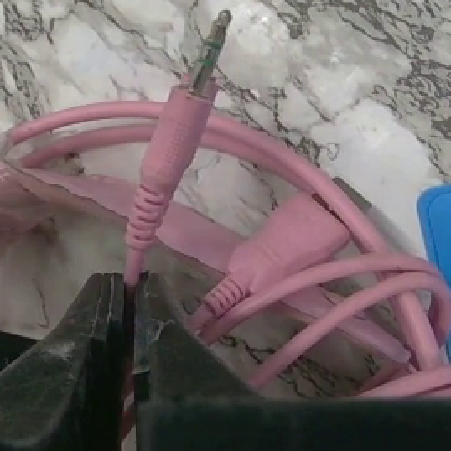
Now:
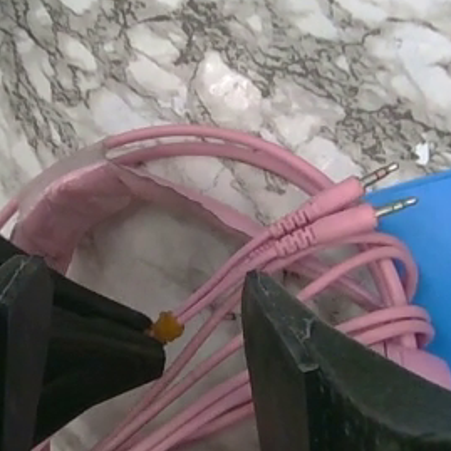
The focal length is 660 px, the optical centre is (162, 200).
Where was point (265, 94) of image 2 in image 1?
[296, 34]
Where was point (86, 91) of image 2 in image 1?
[49, 20]
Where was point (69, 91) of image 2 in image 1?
[27, 19]
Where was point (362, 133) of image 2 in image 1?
[435, 98]
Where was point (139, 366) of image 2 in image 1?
moved
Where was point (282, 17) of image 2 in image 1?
out of view
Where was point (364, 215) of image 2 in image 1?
moved
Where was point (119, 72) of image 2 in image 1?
out of view
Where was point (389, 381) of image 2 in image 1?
on the gripper
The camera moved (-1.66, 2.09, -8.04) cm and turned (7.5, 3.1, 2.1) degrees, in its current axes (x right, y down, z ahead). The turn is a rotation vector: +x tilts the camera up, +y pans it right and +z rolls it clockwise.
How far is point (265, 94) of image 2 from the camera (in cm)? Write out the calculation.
In image 1: (296, 34)
Lens distortion: small
Without the rotation = (296, 34) rotated by (-7.5, -3.1, -2.1) degrees = (252, 121)
Disparity in y = 121 - 94 = 27 px
Pixels from centre = 121 - 200 = -79 px
Depth = (focal length · move down - pixels from centre · move ahead) / disparity = (660 · 2.09 - (-79) · (-8.04)) / 27 = (1379.4 - 635.16) / 27 = 744.24 / 27 = 27.6 cm
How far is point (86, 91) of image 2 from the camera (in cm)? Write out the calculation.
In image 1: (49, 20)
Lens distortion: small
Without the rotation = (49, 20) rotated by (-7.5, -3.1, -2.1) degrees = (10, 113)
Disparity in x = 10 - 86 = -76 px
Pixels from centre = 10 - 162 = -152 px
Depth = (focal length · move right - pixels from centre · move ahead) / disparity = (660 · (-1.66) - (-152) · (-8.04)) / (-76) = (-1095.6 - 1222.08) / (-76) = -2317.68 / (-76) = 30.5 cm
